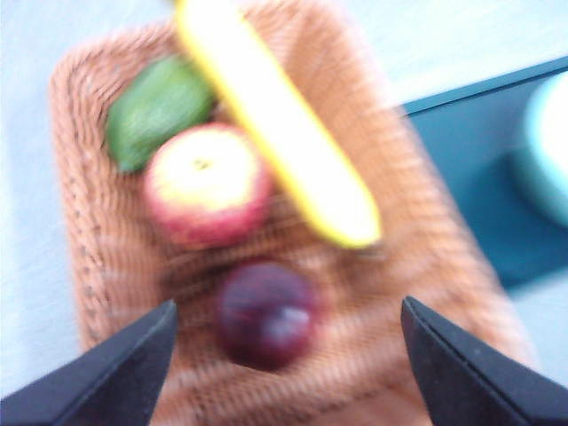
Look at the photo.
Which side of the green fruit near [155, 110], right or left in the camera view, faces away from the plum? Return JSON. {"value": "left"}
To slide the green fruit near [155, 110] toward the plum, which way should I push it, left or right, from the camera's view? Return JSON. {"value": "right"}
